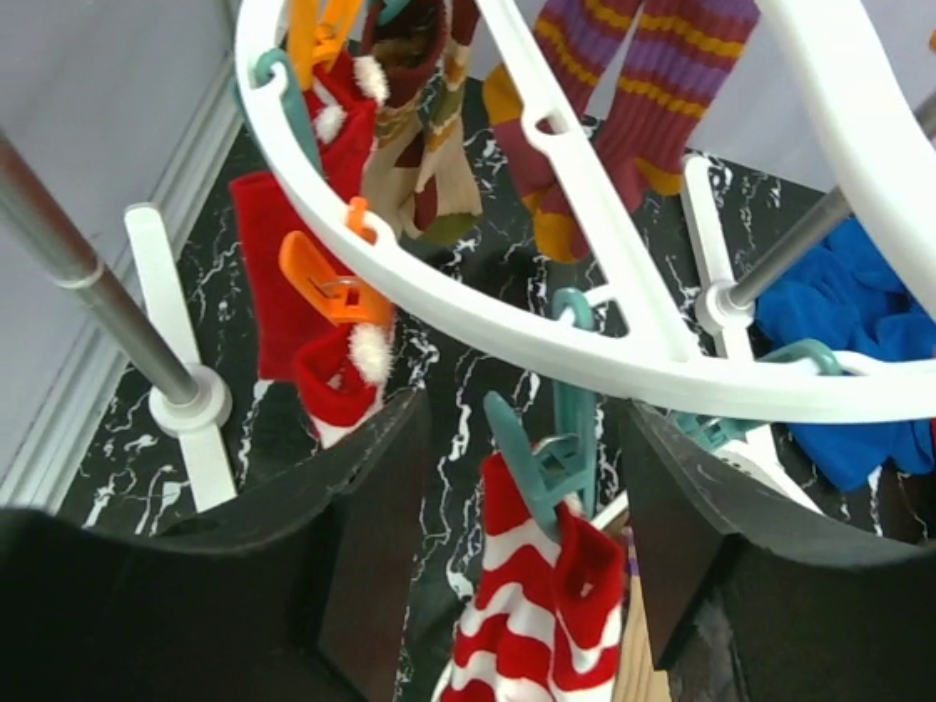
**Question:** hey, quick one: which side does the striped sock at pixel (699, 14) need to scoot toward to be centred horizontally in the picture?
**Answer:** left

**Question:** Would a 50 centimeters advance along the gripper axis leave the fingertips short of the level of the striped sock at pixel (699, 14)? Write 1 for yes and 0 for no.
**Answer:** 0

